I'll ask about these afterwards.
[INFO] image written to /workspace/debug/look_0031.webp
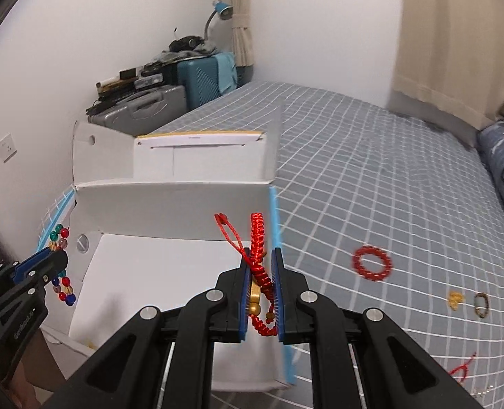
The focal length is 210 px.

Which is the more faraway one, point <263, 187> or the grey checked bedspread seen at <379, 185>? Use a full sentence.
Given point <263, 187> and the grey checked bedspread seen at <379, 185>, the farther one from the lens is the grey checked bedspread seen at <379, 185>.

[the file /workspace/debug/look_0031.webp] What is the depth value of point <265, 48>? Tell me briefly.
The photo places point <265, 48> at a depth of 103.3 cm.

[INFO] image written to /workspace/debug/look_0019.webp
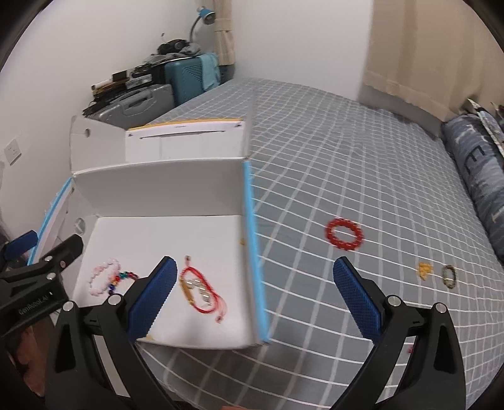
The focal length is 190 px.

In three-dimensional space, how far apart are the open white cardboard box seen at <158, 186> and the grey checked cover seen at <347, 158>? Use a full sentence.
The segment joining the open white cardboard box seen at <158, 186> and the grey checked cover seen at <347, 158> has a length of 53.4 cm.

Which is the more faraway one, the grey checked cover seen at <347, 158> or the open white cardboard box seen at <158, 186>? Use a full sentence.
Seen from the camera, of the grey checked cover seen at <347, 158> and the open white cardboard box seen at <158, 186> the further one is the grey checked cover.

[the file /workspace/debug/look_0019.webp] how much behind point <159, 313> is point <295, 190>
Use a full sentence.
The offset in depth of point <295, 190> relative to point <159, 313> is 19.9 cm.

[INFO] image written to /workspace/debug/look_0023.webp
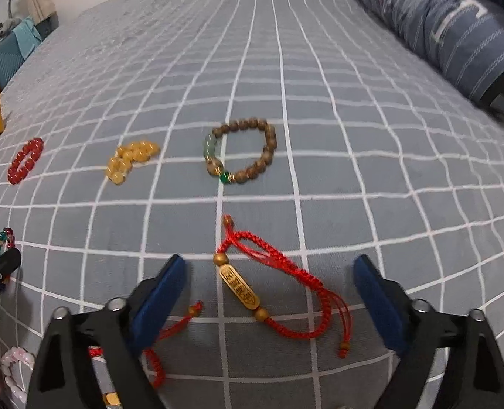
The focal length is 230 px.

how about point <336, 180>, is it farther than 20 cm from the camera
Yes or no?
No

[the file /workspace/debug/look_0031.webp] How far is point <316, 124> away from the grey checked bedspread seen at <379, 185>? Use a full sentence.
distance from point <316, 124> to the grey checked bedspread seen at <379, 185> is roughly 40.1 cm

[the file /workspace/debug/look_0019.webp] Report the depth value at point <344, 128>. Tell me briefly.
The distance between the lens and point <344, 128> is 72.6 cm.

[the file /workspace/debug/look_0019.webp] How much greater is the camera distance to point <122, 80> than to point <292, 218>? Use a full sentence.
Taking point <292, 218> as the reference, point <122, 80> is farther away by 27.6 cm.

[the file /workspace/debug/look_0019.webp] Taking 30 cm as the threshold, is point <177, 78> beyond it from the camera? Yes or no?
Yes

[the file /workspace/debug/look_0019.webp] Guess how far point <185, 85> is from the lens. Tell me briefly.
Point <185, 85> is at a depth of 85.8 cm.

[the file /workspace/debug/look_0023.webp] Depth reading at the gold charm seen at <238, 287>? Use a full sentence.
The distance between the lens and the gold charm seen at <238, 287> is 11.9 cm.

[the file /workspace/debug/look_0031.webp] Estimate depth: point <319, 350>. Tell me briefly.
The distance from the camera to point <319, 350> is 4.8 cm.

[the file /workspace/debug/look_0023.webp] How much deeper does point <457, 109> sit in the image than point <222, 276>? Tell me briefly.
The extra depth of point <457, 109> over point <222, 276> is 7.8 cm.

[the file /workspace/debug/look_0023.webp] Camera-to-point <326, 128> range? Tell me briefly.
The z-distance from the camera to point <326, 128> is 17.9 cm.

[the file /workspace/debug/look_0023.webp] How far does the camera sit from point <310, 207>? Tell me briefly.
The distance from the camera to point <310, 207> is 14.4 cm.

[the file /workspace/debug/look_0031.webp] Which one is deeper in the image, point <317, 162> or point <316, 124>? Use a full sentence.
Comparing point <316, 124> with point <317, 162>, the object at greater depth is point <316, 124>.

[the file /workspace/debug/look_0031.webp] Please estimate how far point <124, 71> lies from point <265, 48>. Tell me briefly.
As the crow flies, point <124, 71> to point <265, 48> is 81.7 cm.

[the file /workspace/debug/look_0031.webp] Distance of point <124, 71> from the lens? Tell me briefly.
Point <124, 71> sits 69.9 cm from the camera.

